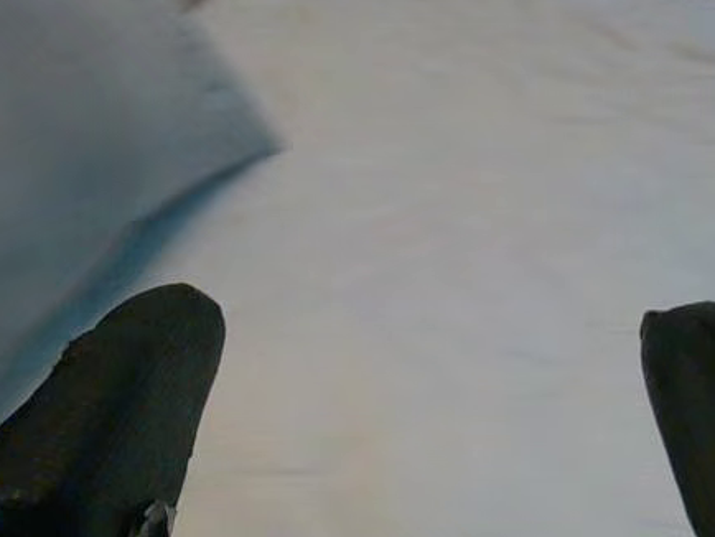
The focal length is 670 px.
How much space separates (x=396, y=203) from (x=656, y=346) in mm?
380

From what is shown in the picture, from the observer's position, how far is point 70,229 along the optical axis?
33.3 cm

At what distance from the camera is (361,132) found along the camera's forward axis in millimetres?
550

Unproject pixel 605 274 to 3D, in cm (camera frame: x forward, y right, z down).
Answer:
(40.6, 15.3, 0.4)

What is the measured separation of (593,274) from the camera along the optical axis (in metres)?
0.41

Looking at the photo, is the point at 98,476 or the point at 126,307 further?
the point at 126,307

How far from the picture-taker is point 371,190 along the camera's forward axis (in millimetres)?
481

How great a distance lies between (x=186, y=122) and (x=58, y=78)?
93mm

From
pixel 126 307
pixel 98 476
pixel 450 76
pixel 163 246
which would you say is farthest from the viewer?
pixel 450 76

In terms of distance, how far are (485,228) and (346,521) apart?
230 mm

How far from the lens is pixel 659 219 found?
0.45m

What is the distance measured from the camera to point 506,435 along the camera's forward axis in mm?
311

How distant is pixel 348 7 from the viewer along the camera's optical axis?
831mm

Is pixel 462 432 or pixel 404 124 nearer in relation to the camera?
pixel 462 432

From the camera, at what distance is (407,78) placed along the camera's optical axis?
0.65 m

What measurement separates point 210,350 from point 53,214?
0.845 feet

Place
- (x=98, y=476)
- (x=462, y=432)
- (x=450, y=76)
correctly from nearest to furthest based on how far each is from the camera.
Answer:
(x=98, y=476), (x=462, y=432), (x=450, y=76)

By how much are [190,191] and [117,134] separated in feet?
0.37

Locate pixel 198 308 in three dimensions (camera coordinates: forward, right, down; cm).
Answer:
(9.6, -2.3, 0.6)

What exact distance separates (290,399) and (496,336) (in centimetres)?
11.7

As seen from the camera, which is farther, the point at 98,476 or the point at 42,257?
the point at 42,257

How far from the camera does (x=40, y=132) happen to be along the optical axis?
317 mm

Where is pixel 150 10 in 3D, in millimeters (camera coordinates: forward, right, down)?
(401, -123, -153)
